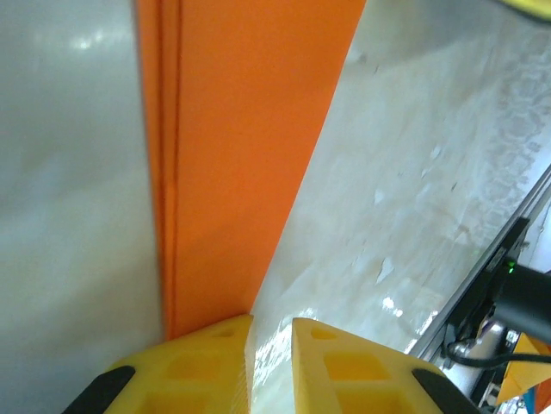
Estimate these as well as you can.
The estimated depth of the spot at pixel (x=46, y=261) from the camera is 5 centimetres.
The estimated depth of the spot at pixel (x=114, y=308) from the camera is 6 centimetres.
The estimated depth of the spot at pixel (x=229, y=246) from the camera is 8 centimetres.
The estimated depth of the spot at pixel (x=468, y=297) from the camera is 30 centimetres.
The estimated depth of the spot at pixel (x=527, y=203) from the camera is 39 centimetres.
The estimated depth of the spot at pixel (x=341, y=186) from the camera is 11 centimetres.
